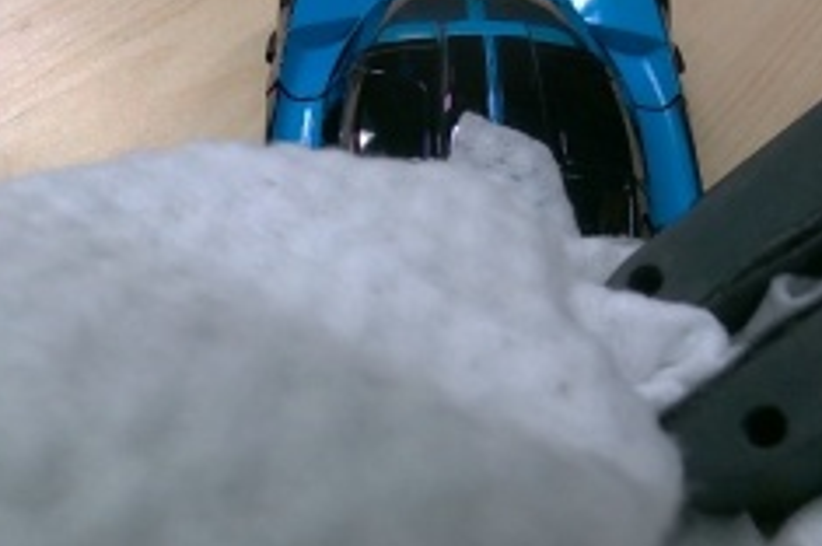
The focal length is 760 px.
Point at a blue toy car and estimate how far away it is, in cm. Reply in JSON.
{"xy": [421, 40], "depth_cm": 9.9}
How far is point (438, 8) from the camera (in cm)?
10.5
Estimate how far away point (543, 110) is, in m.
0.092
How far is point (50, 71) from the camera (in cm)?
15.2
